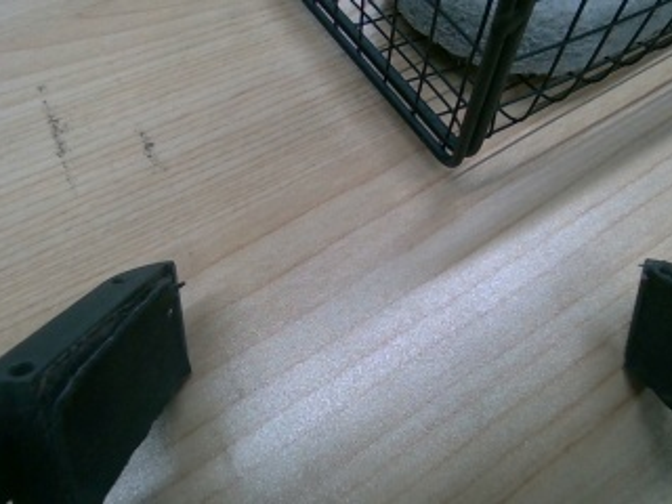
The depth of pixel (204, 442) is 9.1 centimeters.
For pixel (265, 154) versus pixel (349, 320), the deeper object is pixel (265, 154).
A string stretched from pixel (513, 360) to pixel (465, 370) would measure 1.1 centimeters.
